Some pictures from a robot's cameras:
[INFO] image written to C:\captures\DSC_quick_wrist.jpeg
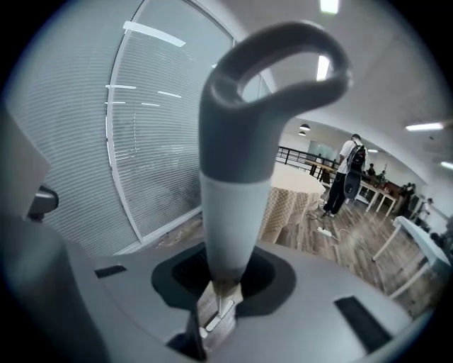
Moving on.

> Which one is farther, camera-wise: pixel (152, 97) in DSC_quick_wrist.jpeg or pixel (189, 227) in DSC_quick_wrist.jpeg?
pixel (189, 227) in DSC_quick_wrist.jpeg
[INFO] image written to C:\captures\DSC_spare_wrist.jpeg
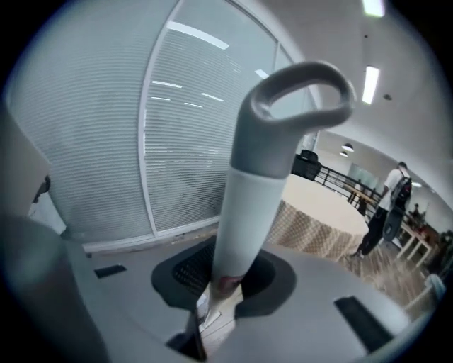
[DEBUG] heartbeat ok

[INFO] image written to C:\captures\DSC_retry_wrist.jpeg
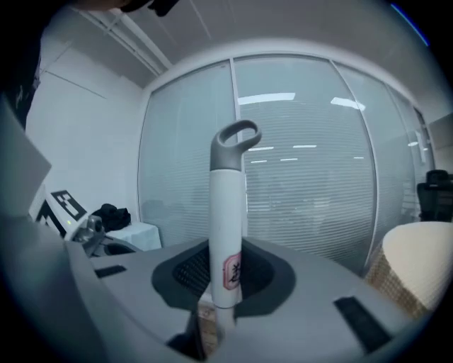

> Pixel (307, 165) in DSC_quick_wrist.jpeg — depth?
134.2 in
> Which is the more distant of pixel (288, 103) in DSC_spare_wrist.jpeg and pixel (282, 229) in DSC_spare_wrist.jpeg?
pixel (288, 103) in DSC_spare_wrist.jpeg
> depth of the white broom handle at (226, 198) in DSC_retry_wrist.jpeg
3.0 in
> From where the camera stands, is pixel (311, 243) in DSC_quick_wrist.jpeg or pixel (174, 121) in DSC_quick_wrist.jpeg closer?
pixel (174, 121) in DSC_quick_wrist.jpeg
